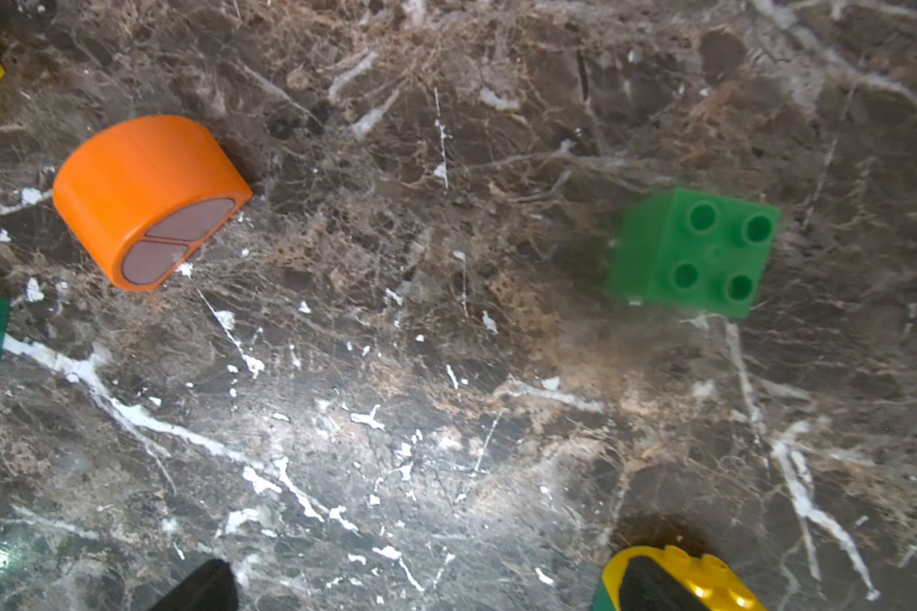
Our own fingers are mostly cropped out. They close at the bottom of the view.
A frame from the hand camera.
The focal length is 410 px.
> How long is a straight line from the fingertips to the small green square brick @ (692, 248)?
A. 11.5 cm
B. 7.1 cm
A
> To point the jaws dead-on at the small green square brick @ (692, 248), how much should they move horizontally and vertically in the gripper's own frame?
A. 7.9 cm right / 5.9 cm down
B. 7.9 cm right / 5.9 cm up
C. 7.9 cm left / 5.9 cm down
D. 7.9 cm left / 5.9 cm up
B
